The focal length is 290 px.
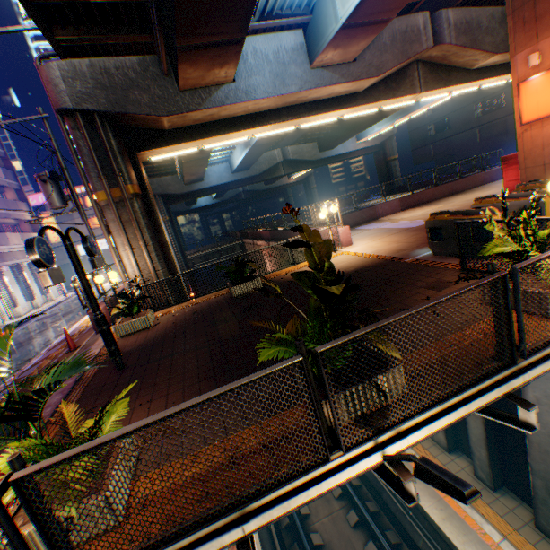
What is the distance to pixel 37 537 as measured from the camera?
8.53 ft

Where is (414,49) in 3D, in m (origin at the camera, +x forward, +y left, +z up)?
(13.02, -6.26, 10.18)

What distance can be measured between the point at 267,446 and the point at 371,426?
1208 mm

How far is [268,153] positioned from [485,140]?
2848 centimetres

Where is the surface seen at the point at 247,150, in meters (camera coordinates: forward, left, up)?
(23.99, 2.37, 10.47)

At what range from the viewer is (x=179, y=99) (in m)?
10.5

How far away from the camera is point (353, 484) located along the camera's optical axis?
10237 millimetres

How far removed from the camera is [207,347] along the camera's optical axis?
656cm

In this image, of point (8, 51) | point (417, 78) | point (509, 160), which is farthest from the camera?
point (8, 51)

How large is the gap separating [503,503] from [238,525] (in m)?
8.73

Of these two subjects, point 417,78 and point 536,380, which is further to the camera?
point 417,78

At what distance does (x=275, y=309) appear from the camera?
7.78 m

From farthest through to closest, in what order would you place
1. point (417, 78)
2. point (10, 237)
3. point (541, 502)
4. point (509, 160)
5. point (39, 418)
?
point (10, 237), point (417, 78), point (509, 160), point (541, 502), point (39, 418)

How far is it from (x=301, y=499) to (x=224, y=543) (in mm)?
805

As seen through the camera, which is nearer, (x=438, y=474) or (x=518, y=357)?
(x=438, y=474)

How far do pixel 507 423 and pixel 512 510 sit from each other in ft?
20.0

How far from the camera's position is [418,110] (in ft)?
89.4

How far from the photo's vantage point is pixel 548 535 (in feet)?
22.0

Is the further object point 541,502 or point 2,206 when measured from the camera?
point 2,206

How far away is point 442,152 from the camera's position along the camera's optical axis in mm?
43681

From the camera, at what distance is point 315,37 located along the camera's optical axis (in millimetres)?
10863

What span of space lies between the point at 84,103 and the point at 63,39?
1.69m

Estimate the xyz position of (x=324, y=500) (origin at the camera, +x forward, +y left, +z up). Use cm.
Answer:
(1011, -171, -788)
